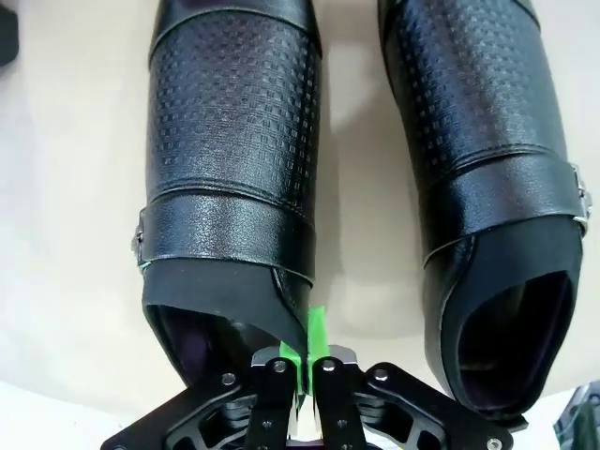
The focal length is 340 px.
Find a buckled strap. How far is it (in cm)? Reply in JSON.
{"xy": [190, 225], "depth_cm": 10.7}
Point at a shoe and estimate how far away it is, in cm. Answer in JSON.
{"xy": [504, 203], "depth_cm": 9.2}
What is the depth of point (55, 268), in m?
0.24
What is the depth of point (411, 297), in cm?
21.5
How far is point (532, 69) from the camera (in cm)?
9.7
